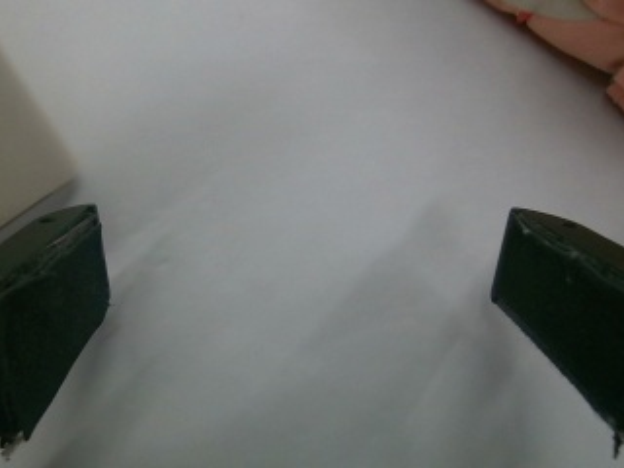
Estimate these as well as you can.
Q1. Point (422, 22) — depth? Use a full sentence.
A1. Point (422, 22) is at a depth of 15.7 cm.

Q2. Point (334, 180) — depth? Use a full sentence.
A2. Point (334, 180) is at a depth of 12.3 cm.

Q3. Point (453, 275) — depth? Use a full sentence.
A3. Point (453, 275) is at a depth of 11.6 cm.

